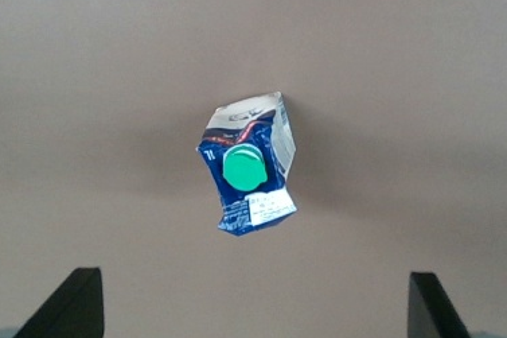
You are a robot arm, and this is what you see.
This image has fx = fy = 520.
**Question:** Is the green cap's width under 70 mm? Return a boolean.
**Answer:** True

**Question:** Guess how far the green cap is from the lens. (in millimetres)
**Answer:** Roughly 388 mm

